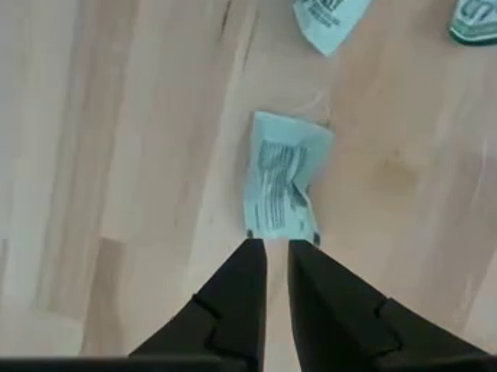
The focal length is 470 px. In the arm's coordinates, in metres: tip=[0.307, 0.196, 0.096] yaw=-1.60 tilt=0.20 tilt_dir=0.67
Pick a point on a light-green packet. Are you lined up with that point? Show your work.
Light-green packet: at (290, 142)
Where the gripper would land: (294, 181)
Error right in the picture: about -0.001 m
Error up in the picture: about 0.017 m
Picture right, in the arm's axes = (cos(yaw), sin(yaw)) = (cos(-1.60), sin(-1.60)) = (-0.029, -1.000)
Picture up, in the arm's axes = (-sin(yaw), cos(yaw)) = (1.000, -0.029)
Move = error right * picture right + error up * picture up = -0.001 * (-0.029, -1.000) + 0.017 * (1.000, -0.029) = (0.017, 0.001) m
New position = tip + move = (0.307, 0.196) + (0.017, 0.001) = (0.324, 0.197) m
Length of the move = sqrt(0.017^2 + 0.001^2) = 0.017 m
Lined up (within 0.02 m)? 0.017 < 0.02, so yes
